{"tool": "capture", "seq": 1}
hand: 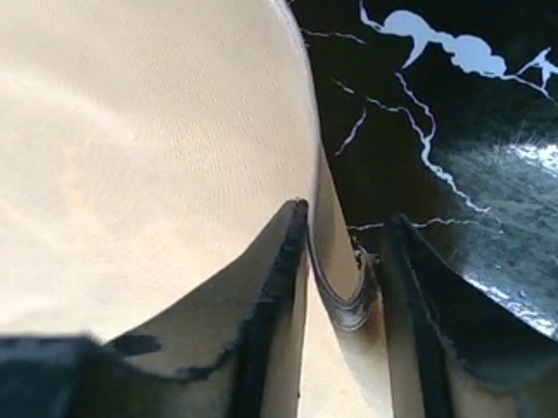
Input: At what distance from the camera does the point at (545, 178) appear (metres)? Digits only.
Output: 0.15
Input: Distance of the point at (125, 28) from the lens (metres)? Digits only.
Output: 0.18
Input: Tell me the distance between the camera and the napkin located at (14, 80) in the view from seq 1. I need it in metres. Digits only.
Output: 0.20
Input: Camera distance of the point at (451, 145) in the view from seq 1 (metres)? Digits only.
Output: 0.16
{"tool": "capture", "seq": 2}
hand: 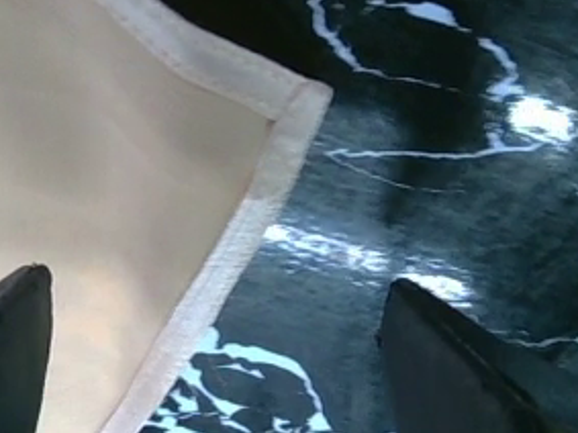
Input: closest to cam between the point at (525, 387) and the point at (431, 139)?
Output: point at (525, 387)
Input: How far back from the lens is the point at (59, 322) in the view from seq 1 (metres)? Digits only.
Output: 0.26
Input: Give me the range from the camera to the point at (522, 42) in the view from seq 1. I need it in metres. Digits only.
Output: 0.14
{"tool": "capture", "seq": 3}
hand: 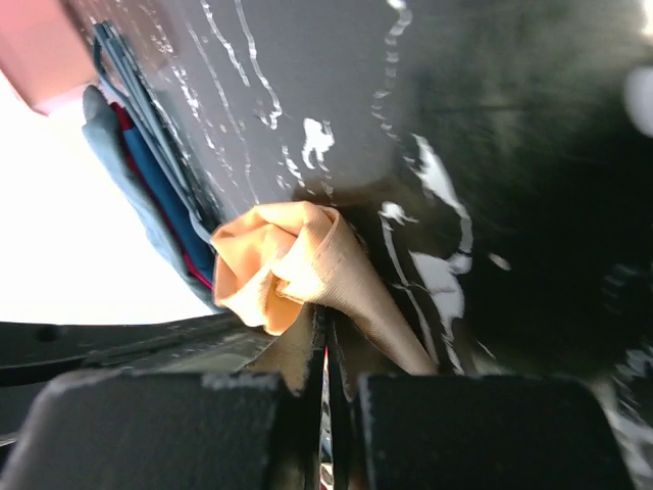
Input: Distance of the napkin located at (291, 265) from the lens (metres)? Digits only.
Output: 0.11
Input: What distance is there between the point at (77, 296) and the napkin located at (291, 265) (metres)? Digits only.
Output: 0.76
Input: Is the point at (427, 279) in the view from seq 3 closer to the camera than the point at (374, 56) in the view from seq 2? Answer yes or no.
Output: yes
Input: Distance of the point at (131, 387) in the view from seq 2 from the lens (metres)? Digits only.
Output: 0.20
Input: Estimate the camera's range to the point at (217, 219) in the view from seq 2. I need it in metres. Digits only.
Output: 0.16
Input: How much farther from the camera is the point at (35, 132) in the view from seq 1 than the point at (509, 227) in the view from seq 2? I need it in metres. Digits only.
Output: 0.06
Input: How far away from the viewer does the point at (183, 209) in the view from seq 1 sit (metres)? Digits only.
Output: 0.21
